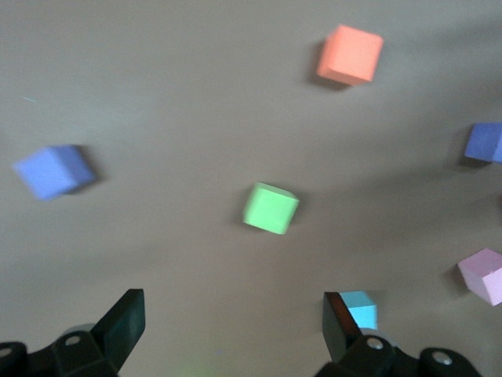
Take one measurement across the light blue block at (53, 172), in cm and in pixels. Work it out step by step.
Actual span ≈ 6.8 cm
Opposite edges: (43, 149), (63, 193)
Span in the image = √((63 − 43)² + (193 − 149)²) = 48 px
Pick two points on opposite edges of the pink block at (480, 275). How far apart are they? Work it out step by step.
Actual span ≈ 8.3 cm
Opposite edges: (480, 250), (480, 296)
Span in the image = 296 − 250 = 46 px
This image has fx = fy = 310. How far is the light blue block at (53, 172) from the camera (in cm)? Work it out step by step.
Distance = focal length × actual span ÷ span in the image = 310 × 6.8 ÷ 48 = 43.9 cm
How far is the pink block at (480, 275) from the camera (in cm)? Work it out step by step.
Distance = focal length × actual span ÷ span in the image = 310 × 8.3 ÷ 46 = 55.9 cm
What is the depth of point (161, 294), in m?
0.552
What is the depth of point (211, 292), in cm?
55.6
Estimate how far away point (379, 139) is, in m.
0.514
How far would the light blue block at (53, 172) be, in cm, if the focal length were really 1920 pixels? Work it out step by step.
Distance = focal length × actual span ÷ span in the image = 1920 × 6.8 ÷ 48 = 272.0 cm
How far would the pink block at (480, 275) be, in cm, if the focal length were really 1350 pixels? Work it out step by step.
Distance = focal length × actual span ÷ span in the image = 1350 × 8.3 ÷ 46 = 243.6 cm
